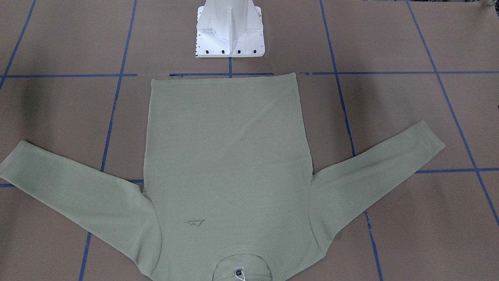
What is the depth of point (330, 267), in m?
0.74
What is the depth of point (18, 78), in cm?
94.7
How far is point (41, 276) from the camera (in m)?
0.70
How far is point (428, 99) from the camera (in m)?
1.00
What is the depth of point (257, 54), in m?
1.03
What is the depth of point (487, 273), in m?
0.75
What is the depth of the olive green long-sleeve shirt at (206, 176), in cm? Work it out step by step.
Physical size ≈ 117.2 cm
Endpoints: (15, 176), (396, 176)
Apparent size = 396 - 15 = 381 px
Focal length ≈ 270 px
Depth = focal length × physical size / apparent size = 270 × 117.2 / 381 = 83.1 cm
